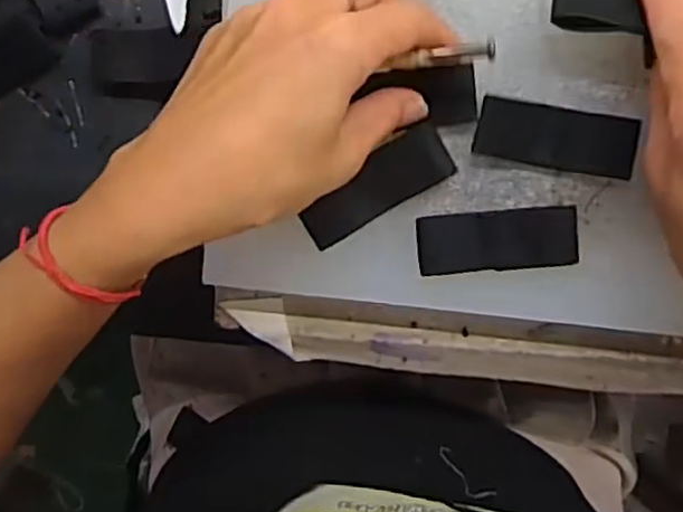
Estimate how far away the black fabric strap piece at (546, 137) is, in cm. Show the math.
Opposite edges: (477, 125), (636, 151)
Physical span ≈ 6.6 cm
Span in the image = √((636 − 477)² + (151 − 125)²) = 161 px
Focal length ≈ 750 px
Depth = focal length × physical span / span in the image = 750 × 6.6 / 161 = 30.7 cm
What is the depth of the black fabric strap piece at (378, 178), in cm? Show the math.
Opposite edges: (303, 225), (444, 144)
Physical span ≈ 6.8 cm
Span in the image = √((444 − 303)² + (225 − 144)²) = 163 px
Depth = focal length × physical span / span in the image = 750 × 6.8 / 163 = 31.3 cm
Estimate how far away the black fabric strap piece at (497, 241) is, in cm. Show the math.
Opposite edges: (417, 246), (578, 234)
Physical span ≈ 6.9 cm
Span in the image = √((578 − 417)² + (246 − 234)²) = 161 px
Depth = focal length × physical span / span in the image = 750 × 6.9 / 161 = 32.1 cm
